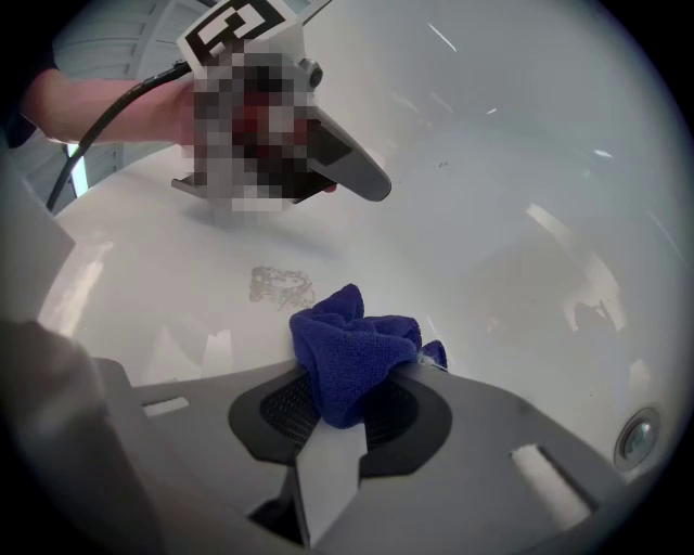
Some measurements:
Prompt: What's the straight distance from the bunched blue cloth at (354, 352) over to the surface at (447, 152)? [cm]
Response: 43.6 centimetres.

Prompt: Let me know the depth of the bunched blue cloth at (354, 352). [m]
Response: 0.077 metres.

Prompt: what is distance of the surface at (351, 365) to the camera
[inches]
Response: 3.0 inches.

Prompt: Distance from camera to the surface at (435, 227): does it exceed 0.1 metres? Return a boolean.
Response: True

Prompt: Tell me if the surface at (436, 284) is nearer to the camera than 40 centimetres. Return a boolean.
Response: True

